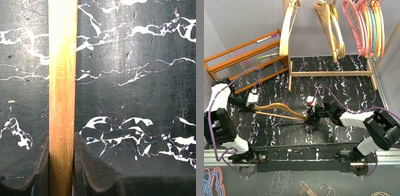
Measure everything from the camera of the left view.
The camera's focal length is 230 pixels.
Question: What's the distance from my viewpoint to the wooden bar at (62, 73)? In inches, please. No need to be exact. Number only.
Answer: 4

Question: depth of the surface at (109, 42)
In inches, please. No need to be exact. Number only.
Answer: 10

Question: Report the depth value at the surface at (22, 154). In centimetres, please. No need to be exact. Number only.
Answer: 26

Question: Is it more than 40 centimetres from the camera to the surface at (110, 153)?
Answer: no

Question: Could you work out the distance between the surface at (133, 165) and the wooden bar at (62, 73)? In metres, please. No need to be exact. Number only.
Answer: 0.21

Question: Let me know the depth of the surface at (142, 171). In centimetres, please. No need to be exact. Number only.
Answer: 28

